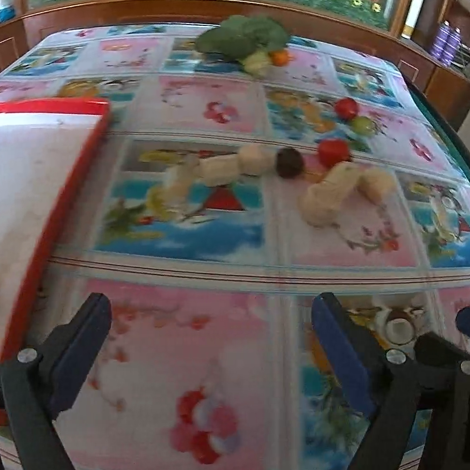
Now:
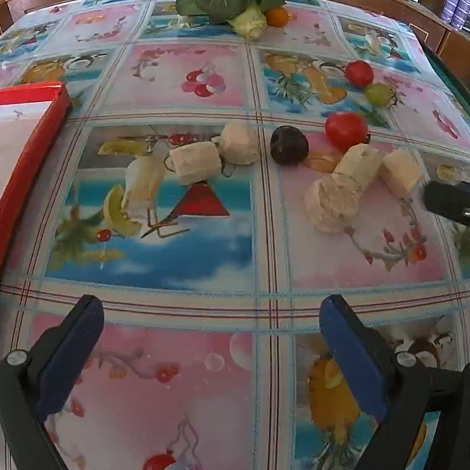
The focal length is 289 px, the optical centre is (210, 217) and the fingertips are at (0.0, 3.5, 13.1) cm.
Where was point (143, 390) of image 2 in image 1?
[180, 336]
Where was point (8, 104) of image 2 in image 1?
[53, 113]
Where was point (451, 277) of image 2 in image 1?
[421, 265]
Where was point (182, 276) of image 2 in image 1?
[210, 251]
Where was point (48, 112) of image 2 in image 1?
[97, 124]
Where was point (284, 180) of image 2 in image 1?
[285, 188]
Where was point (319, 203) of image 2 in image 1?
[312, 204]
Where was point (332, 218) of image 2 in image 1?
[322, 215]
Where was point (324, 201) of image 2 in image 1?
[316, 202]
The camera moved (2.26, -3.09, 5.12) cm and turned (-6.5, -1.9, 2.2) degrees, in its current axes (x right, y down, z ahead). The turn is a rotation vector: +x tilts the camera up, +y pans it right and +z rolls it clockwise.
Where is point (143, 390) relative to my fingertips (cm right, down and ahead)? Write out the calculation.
Match in image 1: (180, 336)
Lens distortion: too large to triangulate
Depth by eye ≈ 12.0 cm
Right of the camera ≈ -3.3 cm
Down from the camera ≈ 8.4 cm
From the fingertips = (right, down, depth) - fingertips = (-3.3, 8.4, 12.0) - (0.0, 3.5, 13.1) = (-3.3, 4.9, -1.1) cm
Between the fingers? no
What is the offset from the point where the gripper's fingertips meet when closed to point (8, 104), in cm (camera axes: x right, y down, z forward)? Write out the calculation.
Match in image 1: (53, 113)
Lens distortion: too large to triangulate
Depth by eye ≈ 21.3 cm
Right of the camera ≈ -19.6 cm
Down from the camera ≈ -11.0 cm
From the fingertips = (right, down, depth) - fingertips = (-19.6, -11.0, 21.3) - (0.0, 3.5, 13.1) = (-19.6, -14.5, 8.2) cm
Between the fingers? no
